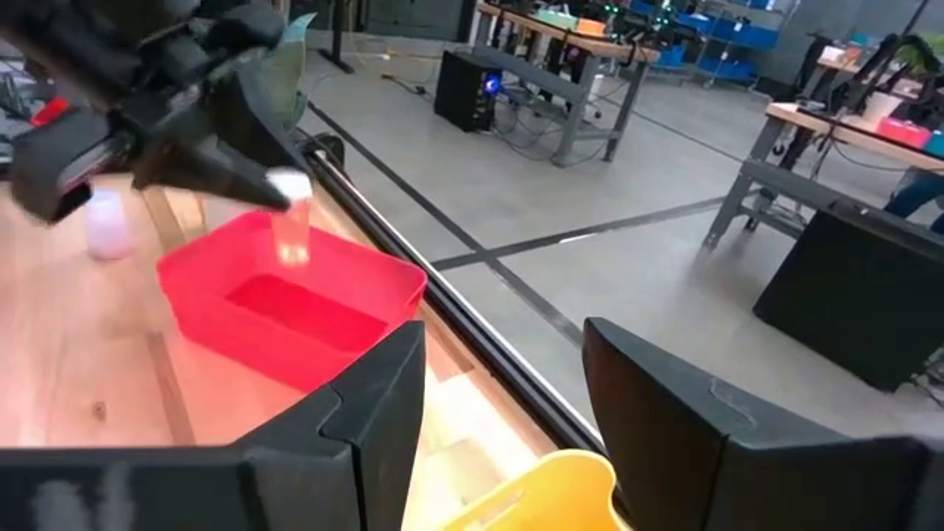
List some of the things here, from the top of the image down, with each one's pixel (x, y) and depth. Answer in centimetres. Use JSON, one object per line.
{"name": "blue storage bin", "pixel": [702, 25], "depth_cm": 521.0}
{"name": "blue storage bin", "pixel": [761, 39], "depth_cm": 507.1}
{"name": "wooden workbench", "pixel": [599, 47], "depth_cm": 298.7}
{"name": "blue storage bin", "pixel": [723, 70], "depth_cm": 550.7}
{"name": "black computer tower", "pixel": [468, 86], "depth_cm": 355.7}
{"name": "wooden workbench", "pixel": [788, 112], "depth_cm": 212.1}
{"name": "pink plastic bin", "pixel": [912, 134], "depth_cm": 191.9}
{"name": "black computer tower", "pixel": [863, 289], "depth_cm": 182.4}
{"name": "red plastic bin", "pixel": [227, 291], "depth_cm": 44.3}
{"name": "wooden workbench", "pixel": [95, 354], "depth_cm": 36.2}
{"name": "yellow plastic bin", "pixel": [568, 490], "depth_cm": 28.7}

